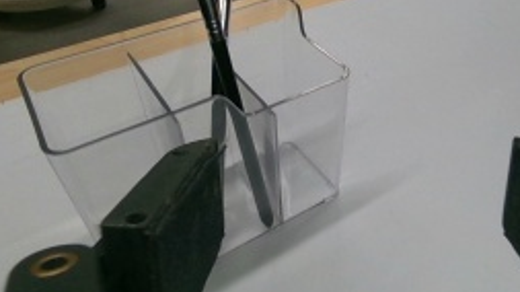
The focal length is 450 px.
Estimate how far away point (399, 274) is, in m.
0.23
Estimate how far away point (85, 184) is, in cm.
15.7
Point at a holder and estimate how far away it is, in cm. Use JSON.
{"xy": [120, 103], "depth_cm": 20.4}
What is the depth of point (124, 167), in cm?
16.3
